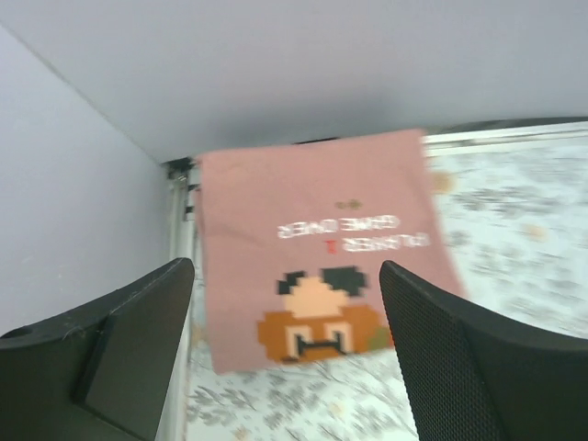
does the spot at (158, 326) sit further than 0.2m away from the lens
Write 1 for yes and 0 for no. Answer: 0
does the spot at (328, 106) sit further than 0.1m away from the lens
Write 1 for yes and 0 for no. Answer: 1
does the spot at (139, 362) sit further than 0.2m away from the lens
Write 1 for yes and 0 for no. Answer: 0
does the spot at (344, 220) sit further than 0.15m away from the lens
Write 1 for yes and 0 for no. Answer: 1
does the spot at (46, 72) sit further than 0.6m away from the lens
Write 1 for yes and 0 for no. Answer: 0
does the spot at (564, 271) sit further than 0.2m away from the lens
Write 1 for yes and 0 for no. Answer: 1
